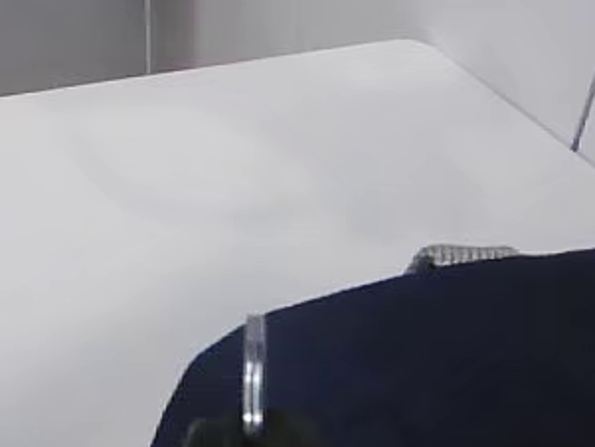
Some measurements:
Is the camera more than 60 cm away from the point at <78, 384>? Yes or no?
no
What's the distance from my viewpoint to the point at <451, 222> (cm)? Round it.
approximately 65 cm
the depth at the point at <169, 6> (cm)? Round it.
approximately 148 cm
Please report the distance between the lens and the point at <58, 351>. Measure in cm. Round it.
approximately 51 cm
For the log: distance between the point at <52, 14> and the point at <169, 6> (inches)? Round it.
approximately 7 in
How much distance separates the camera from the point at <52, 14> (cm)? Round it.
approximately 139 cm
